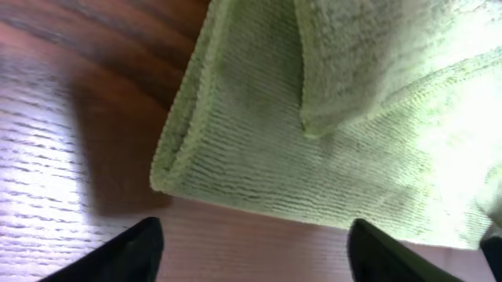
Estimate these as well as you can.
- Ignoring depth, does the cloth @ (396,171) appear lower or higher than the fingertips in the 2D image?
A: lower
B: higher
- B: higher
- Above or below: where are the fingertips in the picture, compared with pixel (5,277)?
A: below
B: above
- B: above
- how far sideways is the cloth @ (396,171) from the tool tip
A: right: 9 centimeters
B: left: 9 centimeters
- A: right: 9 centimeters
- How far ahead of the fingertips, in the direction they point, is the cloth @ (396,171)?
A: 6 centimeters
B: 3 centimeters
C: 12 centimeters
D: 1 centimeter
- A: 6 centimeters
